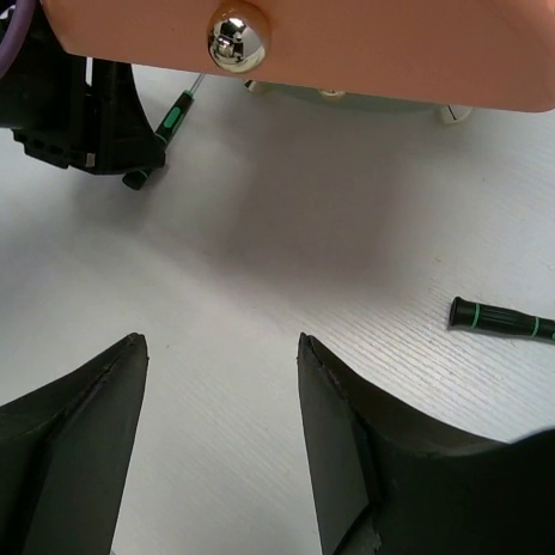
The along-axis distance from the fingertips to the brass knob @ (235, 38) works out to 0.084 m.
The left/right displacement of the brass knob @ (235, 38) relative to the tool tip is 0.004 m to the right.
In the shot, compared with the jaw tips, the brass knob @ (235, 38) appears higher.
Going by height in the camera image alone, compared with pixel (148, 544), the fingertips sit higher.
